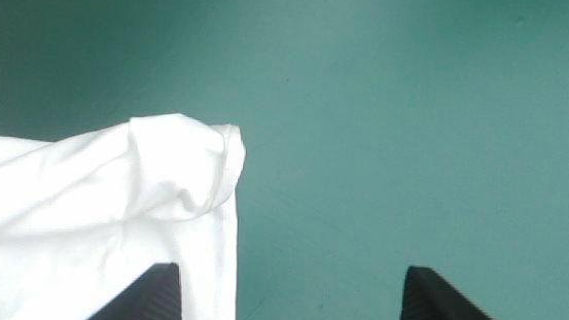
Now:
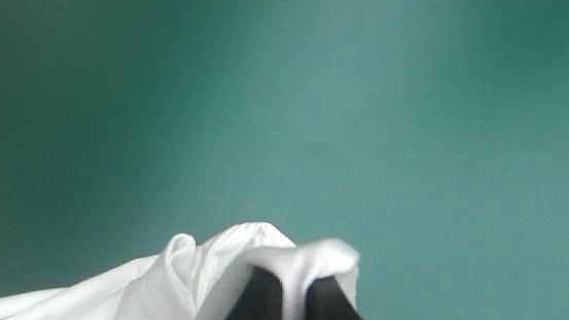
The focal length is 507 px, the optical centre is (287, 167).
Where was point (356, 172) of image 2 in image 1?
[377, 95]
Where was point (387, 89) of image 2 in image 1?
[416, 16]
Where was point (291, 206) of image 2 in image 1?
[313, 121]
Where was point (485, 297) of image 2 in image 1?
[483, 224]
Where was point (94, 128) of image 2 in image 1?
[125, 21]
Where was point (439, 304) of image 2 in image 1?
[441, 226]
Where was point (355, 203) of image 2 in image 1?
[373, 125]
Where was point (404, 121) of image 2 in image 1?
[429, 51]
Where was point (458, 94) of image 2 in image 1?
[483, 30]
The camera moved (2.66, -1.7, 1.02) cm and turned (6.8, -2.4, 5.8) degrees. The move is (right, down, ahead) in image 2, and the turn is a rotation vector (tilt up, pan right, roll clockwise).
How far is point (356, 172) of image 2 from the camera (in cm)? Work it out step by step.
In image 1: (377, 95)
Lens distortion: small
Without the rotation = (377, 95) rotated by (-6.8, 2.4, -5.8) degrees = (393, 145)
Parallax in x = 393 - 356 = 37 px
Pixels from centre = 393 - 287 = 106 px
Depth = (focal length * move right - pixels from centre * move ahead) / parallax = (507 * 2.66 - 106 * 1.02) / 37 = (1348.62 - 108.12) / 37 = 1240.5 / 37 = 33.5 cm
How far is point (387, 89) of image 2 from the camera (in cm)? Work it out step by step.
In image 1: (416, 16)
Lens distortion: small
Without the rotation = (416, 16) rotated by (-6.8, 2.4, -5.8) degrees = (422, 65)
Parallax in x = 422 - 387 = 35 px
Pixels from centre = 422 - 287 = 135 px
Depth = (focal length * move right - pixels from centre * move ahead) / parallax = (507 * 2.66 - 135 * 1.02) / 35 = (1348.62 - 137.7) / 35 = 1210.92 / 35 = 34.6 cm
